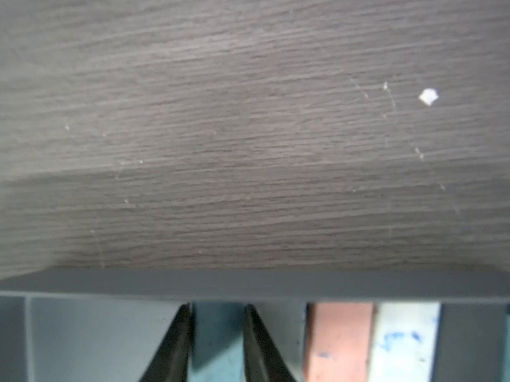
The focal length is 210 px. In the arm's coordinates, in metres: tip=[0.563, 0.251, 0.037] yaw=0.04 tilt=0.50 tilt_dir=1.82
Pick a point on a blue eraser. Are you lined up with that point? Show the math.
Blue eraser: pixel (216, 341)
Going straight down, the gripper lands at: (224, 313)
Offset right in the image ≈ -0.002 m
Offset up in the image ≈ -0.003 m
Image right, in the arm's axes = (cos(yaw), sin(yaw)) = (cos(0.04), sin(0.04)) = (0.999, 0.040)
Image up, in the arm's axes = (-sin(yaw), cos(yaw)) = (-0.040, 0.999)
Move = offset right × image right + offset up × image up = -0.002 × (0.999, 0.040) + (-0.003) × (-0.040, 0.999) = (-0.002, -0.003) m
Goal = tip + move = (0.563, 0.251) + (-0.002, -0.003) = (0.561, 0.248) m
Length of the move = √((-0.002)² + (-0.003)²) = 0.004 m
Lined up (within 0.02 m)? 0.004 < 0.02, so yes
